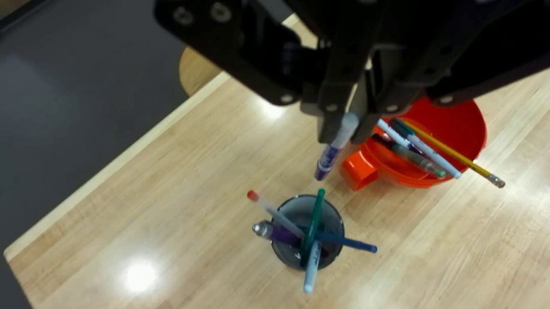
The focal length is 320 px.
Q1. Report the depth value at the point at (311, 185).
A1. ~39.0 cm

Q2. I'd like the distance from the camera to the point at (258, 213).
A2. ~38.2 cm

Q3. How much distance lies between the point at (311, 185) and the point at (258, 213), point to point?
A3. ~7.3 cm

